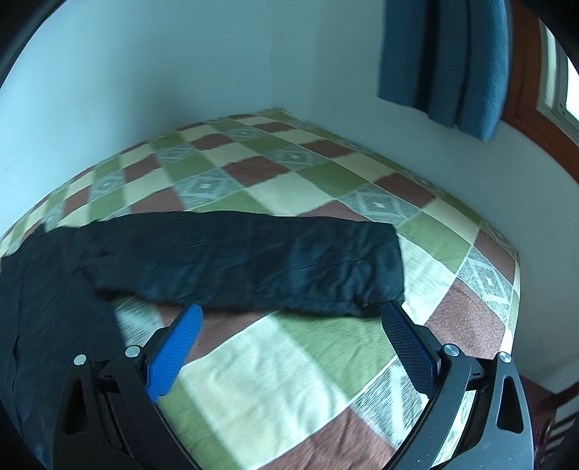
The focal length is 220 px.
Input: Does this frame include the garment?
Output: Yep.
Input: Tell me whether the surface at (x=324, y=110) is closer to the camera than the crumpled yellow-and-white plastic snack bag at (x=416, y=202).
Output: No crumpled yellow-and-white plastic snack bag in this image.
Input: Let me know the depth of the checked bed cover at (x=290, y=181). Give it in millimeters. A rough figure will do. Number only.
Output: 389
